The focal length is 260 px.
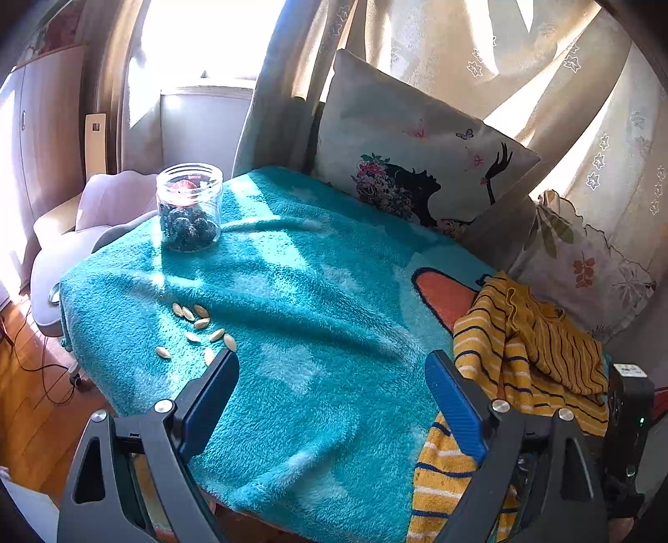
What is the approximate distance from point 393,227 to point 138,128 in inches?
35.27

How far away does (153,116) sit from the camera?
0.598 meters

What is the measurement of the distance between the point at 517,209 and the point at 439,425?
0.458 m

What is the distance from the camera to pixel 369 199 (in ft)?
1.534

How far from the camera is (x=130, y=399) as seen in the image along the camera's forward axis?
140 mm

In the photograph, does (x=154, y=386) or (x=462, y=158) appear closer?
(x=154, y=386)

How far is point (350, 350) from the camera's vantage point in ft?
0.768

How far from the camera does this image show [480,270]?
43.3 centimetres

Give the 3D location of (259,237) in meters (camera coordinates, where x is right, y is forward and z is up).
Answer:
(-0.094, 0.321, 0.056)

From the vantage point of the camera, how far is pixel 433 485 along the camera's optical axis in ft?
0.469

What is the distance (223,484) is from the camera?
12.1cm

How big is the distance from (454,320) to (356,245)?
173mm

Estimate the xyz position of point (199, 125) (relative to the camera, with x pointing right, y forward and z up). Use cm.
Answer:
(-41.8, 62.3, 48.7)

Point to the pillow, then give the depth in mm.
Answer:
(417,141), 339 mm

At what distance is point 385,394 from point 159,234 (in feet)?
1.034

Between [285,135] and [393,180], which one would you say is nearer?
[393,180]

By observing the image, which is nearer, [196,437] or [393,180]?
[196,437]

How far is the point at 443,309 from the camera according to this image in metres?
0.320
